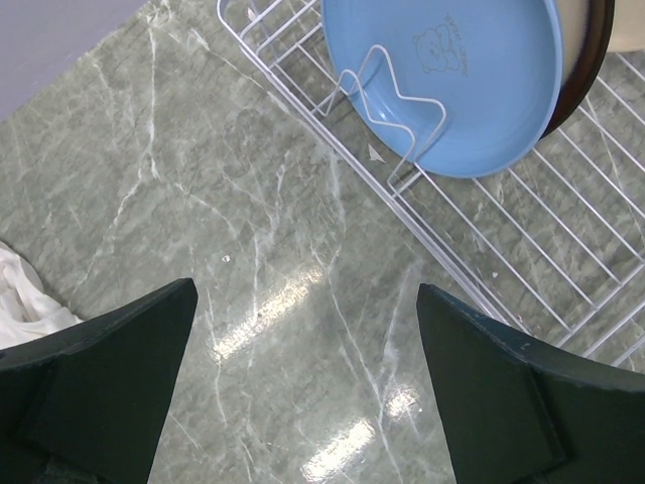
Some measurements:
The point at (237, 145): more than 23 cm from the lens or not? Return a boolean.
true
The point at (203, 134): more than 20 cm from the lens or not? Return a boolean.
true
The point at (21, 73): more than 20 cm from the lens or not? Return a boolean.
true
The point at (36, 452): more than 3 cm from the lens or not? Return a boolean.
true
The point at (142, 158): more than 86 cm from the lens or not? Return a boolean.
false
